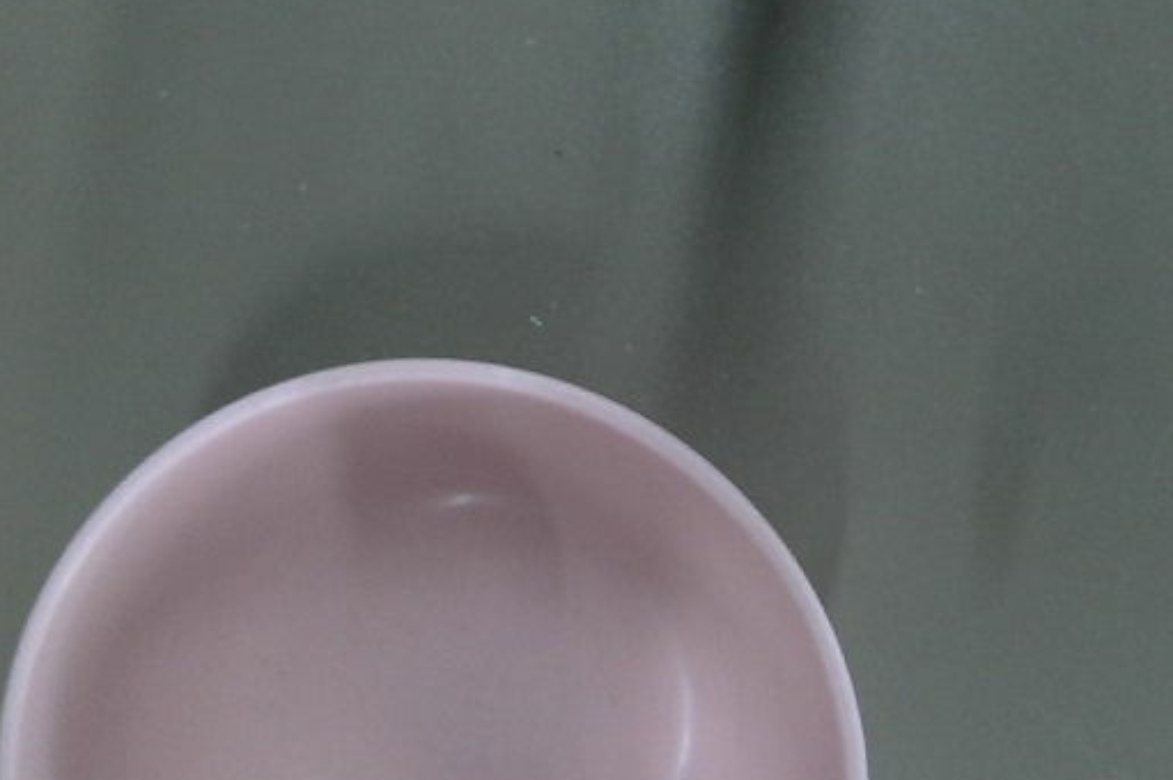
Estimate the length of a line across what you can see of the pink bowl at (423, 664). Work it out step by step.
True size ≈ 12.8 cm
Edges: (17, 660), (841, 660)
Size in pixels = 841 - 17 = 824 px
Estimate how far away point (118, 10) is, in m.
0.21
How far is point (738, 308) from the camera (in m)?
0.21
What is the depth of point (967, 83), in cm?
20.8
